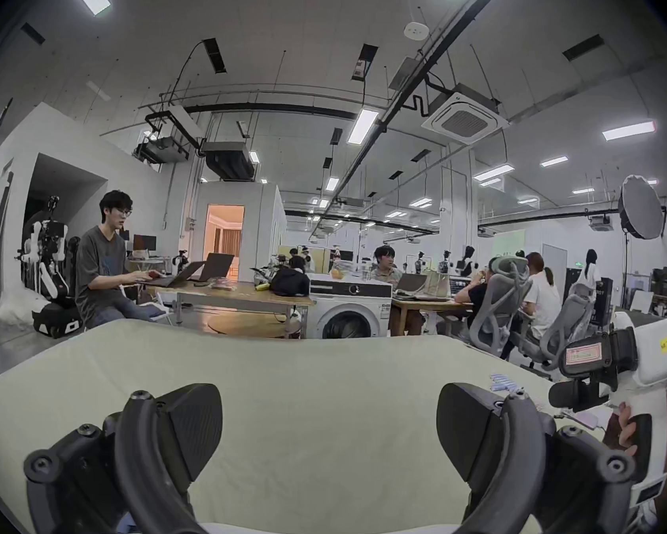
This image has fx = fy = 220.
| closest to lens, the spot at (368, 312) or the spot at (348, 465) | the spot at (348, 465) |
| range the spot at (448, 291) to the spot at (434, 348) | 0.75 m |
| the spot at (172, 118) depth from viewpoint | 3.08 m |
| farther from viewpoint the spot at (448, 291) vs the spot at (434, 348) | the spot at (448, 291) |
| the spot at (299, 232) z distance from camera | 8.67 m |
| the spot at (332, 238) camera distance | 8.85 m |
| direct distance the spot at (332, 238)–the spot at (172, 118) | 6.82 m |
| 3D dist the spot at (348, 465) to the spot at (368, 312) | 1.22 m |
